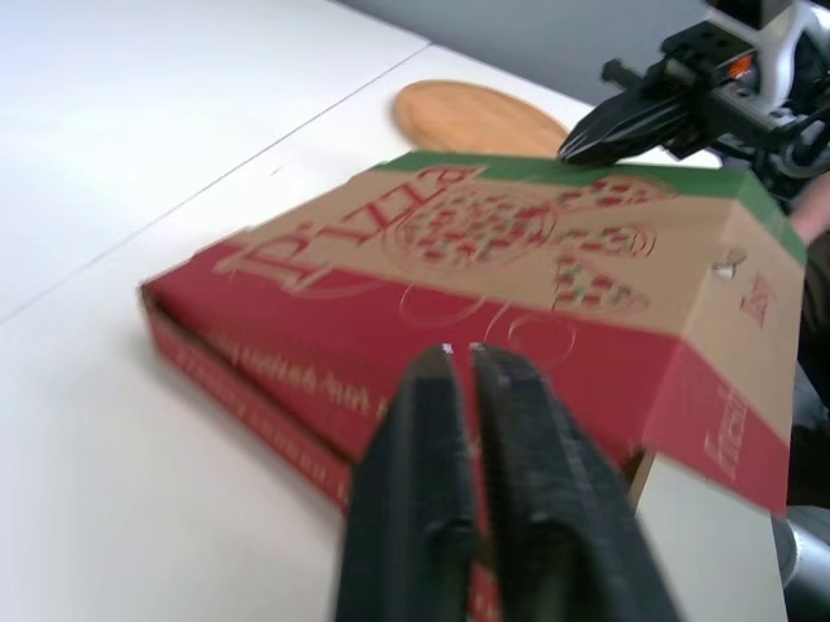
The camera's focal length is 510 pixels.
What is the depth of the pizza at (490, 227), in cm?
23.2
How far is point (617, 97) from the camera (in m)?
0.27
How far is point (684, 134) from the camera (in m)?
0.27
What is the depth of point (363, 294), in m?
0.19
